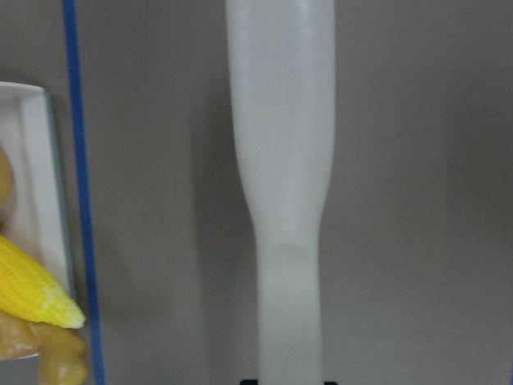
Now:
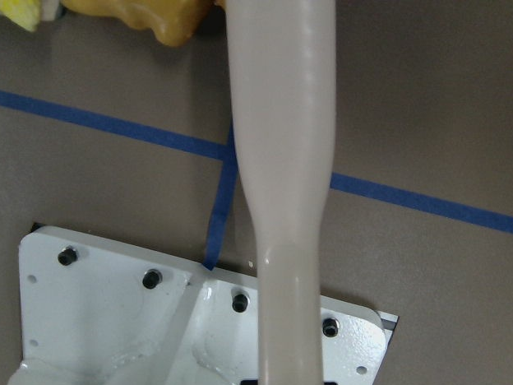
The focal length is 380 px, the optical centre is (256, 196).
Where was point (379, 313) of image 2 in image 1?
out of view
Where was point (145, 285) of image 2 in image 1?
out of view
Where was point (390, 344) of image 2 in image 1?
out of view
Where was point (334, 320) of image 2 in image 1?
out of view
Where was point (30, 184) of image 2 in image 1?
out of view
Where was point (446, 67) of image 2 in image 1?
[204, 340]
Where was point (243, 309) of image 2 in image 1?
out of view
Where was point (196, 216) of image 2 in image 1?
out of view
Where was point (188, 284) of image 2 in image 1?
out of view
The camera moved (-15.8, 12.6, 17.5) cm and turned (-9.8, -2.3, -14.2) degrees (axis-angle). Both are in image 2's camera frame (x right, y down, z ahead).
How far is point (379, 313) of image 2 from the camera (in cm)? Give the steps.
Match in image 1: out of view, so can't triangulate
Estimated depth ≈ 25.2 cm
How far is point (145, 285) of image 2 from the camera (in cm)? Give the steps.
Match in image 1: out of view, so can't triangulate
Estimated depth ≈ 24.8 cm
